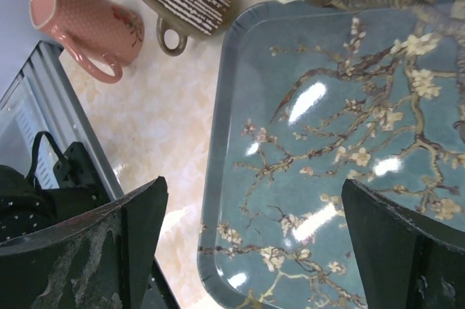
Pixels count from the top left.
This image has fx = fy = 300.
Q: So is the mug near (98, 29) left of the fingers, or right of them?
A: Confirmed: left.
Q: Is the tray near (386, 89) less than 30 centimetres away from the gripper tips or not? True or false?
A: True.
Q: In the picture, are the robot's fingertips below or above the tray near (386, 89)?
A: The robot's fingertips appear below the tray near (386, 89) in the picture.
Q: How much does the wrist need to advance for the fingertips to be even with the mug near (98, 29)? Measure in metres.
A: 0.249 metres or so.
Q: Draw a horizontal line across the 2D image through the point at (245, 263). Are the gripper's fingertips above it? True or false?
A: True.
